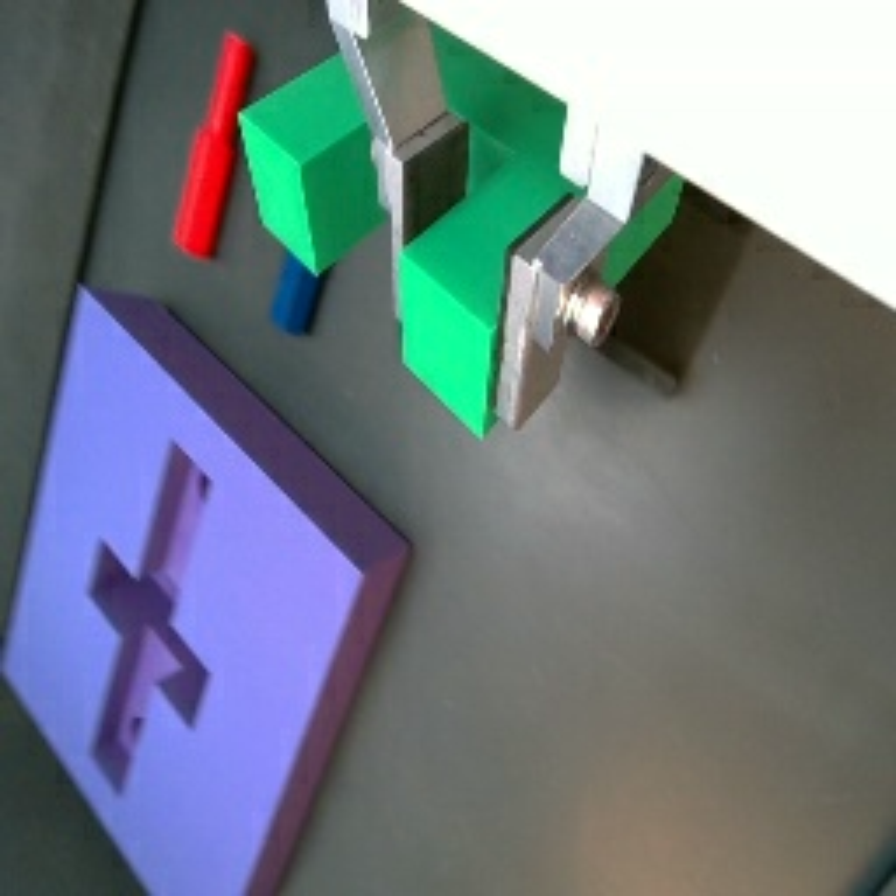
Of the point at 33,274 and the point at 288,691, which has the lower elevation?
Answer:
The point at 33,274 is lower.
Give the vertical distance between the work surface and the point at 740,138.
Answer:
Its height is 19.4cm.
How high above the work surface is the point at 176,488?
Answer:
It's 4.1cm up.
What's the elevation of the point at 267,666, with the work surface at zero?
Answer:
It's 5.3cm up.
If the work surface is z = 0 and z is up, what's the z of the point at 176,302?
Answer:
It's 0.0cm up.
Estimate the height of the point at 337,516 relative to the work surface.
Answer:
Its height is 3.4cm.
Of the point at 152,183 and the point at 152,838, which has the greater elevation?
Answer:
The point at 152,838 is higher.
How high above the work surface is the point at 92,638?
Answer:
Its height is 5.4cm.
